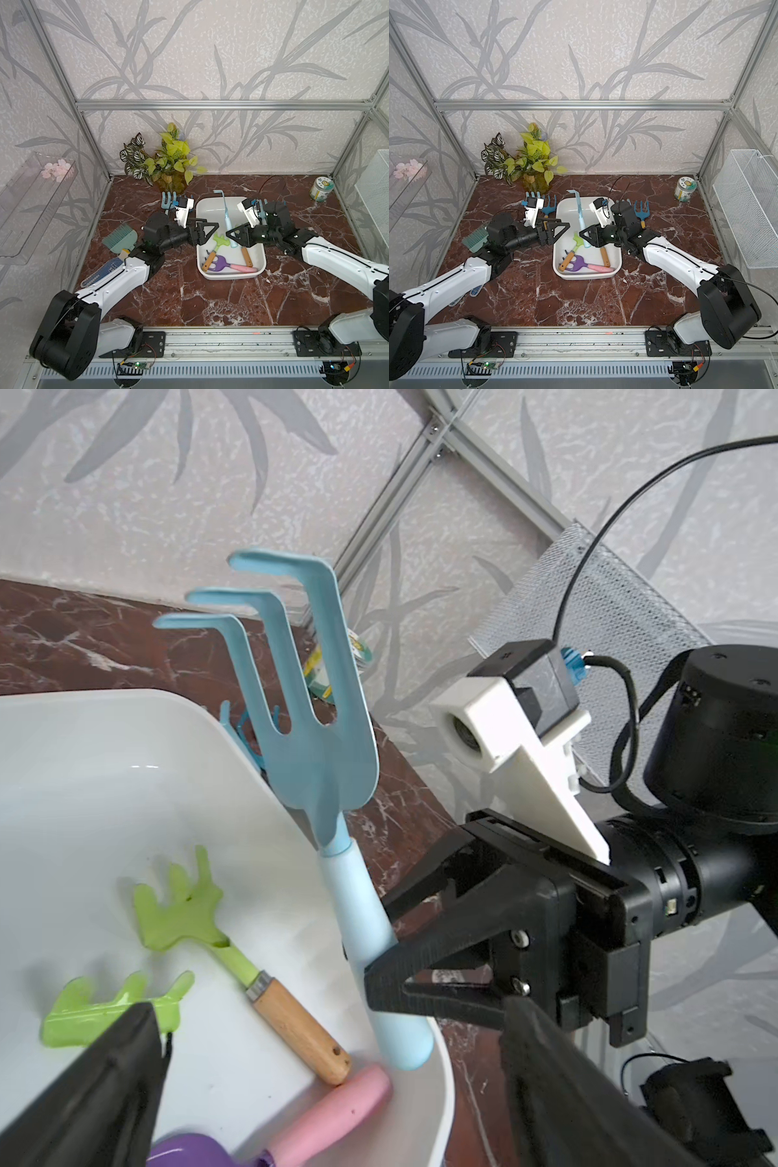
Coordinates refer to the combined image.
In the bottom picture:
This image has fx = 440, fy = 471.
Specify the displacement of the fingertips to the rake @ [316, 740], resolved along the gripper's left-right, up-down and forward-back axes.
0.006 m to the left, 0.024 m up, 0.092 m forward
